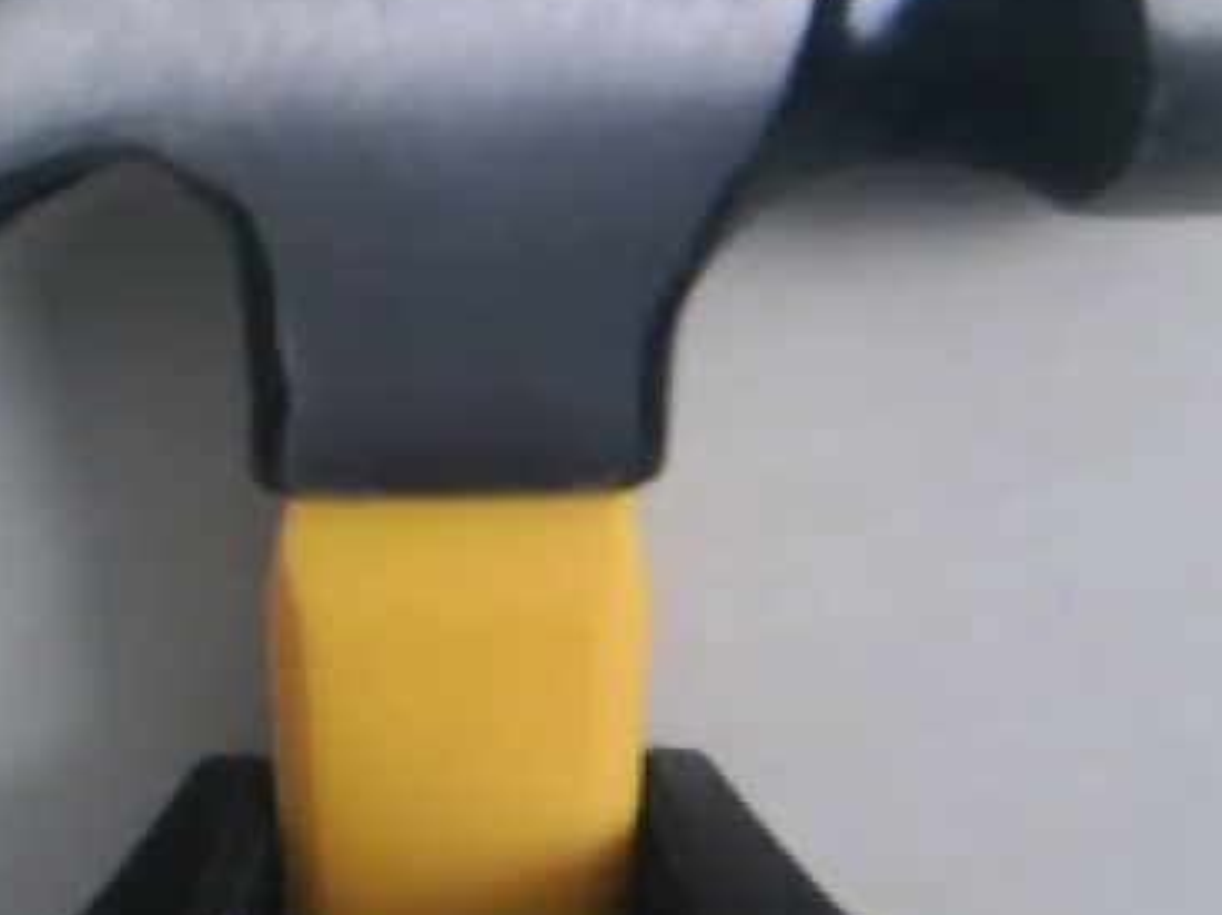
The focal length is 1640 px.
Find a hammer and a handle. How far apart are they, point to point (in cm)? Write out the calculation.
Hammer: pixel (481, 81), depth ~ 8.6 cm
Handle: pixel (457, 633), depth ~ 9.5 cm
Gap in the image plane ~ 3.0 cm
Depth gap = 9.5 - 8.6 = 0.9 cm
Straight-line distance = sqrt(gap in the image plane**2 + depth gap**2) = sqrt(3.0**2 + 0.9**2) = 3.1 cm
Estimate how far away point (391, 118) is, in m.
0.087
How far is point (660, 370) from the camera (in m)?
0.093
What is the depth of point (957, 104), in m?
0.092
